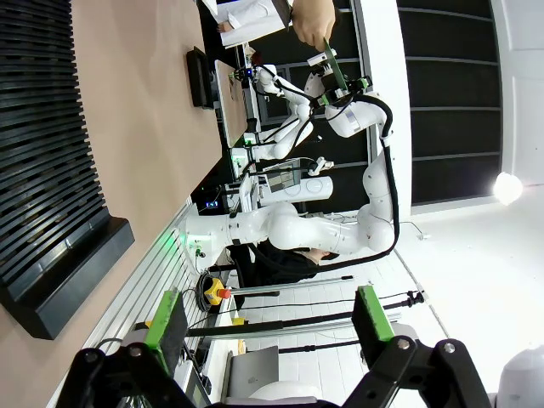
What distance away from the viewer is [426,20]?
13.096 ft

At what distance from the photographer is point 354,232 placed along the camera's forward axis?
3.263 ft

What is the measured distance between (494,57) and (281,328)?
6159 mm

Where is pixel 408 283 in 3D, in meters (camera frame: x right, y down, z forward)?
(1.758, 0.961, 3.612)

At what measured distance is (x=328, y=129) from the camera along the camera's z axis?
16.133 feet

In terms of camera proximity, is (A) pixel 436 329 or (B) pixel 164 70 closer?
(B) pixel 164 70

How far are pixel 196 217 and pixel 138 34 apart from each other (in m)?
0.679

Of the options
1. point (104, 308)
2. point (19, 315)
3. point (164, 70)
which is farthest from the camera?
point (164, 70)

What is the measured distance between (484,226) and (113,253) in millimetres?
5628

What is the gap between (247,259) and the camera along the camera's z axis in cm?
256.0

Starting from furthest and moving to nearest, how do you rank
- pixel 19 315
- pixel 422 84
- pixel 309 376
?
pixel 422 84 → pixel 309 376 → pixel 19 315

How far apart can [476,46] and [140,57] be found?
592.7 cm

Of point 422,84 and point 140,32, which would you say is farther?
point 422,84

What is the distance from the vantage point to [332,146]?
502.7cm

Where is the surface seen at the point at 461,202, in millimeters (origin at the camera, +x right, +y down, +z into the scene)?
(3699, -115, 5195)

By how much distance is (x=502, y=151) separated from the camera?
4815 millimetres

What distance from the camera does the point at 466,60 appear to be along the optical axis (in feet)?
13.800

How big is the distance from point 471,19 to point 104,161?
6.123 meters

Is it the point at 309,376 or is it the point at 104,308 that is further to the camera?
the point at 309,376

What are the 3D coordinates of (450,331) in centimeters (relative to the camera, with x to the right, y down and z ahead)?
(189.8, 129.5, 269.3)

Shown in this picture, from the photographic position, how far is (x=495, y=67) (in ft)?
13.771

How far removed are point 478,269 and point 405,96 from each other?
2.873m

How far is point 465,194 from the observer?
5.213 meters
